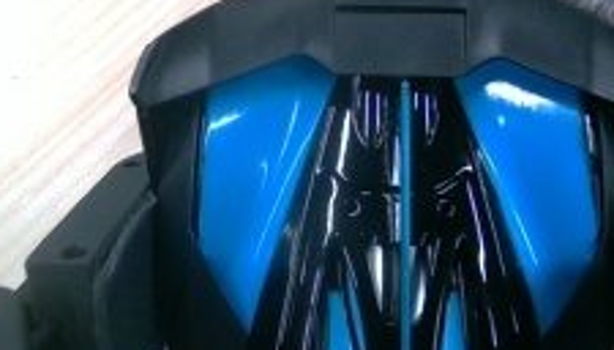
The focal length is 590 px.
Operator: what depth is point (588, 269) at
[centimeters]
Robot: Close to 7.4 centimetres.
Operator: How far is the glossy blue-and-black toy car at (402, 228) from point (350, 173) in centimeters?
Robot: Just about 1.0 centimetres.
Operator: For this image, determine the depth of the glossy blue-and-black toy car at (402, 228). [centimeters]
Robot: Roughly 7.5 centimetres from the viewpoint.
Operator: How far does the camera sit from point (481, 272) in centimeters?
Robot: Looks like 7.5 centimetres.
